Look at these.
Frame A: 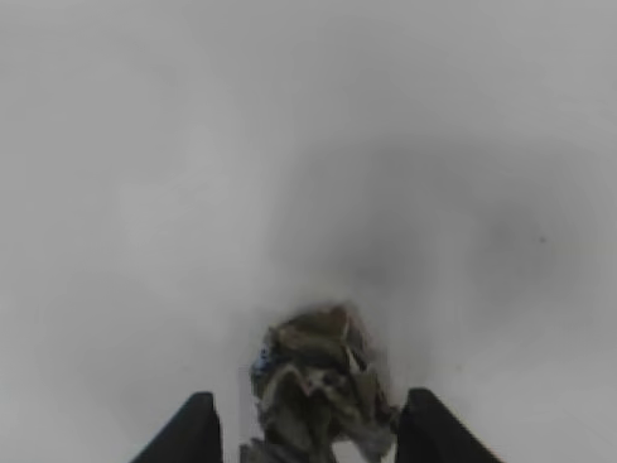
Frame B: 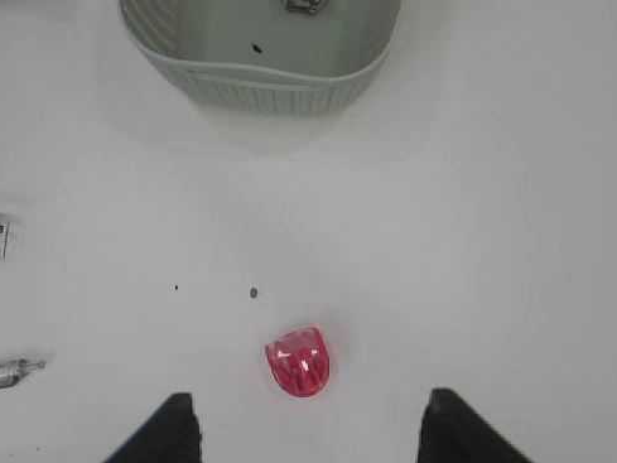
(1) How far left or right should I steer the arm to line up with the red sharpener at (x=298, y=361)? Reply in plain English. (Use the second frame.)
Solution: The sideways correction needed to align the end effector with the red sharpener at (x=298, y=361) is 0.001 m left.
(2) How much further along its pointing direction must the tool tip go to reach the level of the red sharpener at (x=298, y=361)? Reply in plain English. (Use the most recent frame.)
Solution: Along the tool axis, the red sharpener at (x=298, y=361) sits beyond the tool tip by 0.226 m.
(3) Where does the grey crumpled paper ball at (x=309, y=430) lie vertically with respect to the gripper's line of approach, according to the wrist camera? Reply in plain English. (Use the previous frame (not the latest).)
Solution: The gripper-frame vertical offset from the gripper line to the grey crumpled paper ball at (x=309, y=430) comes out to 0.001 m down.
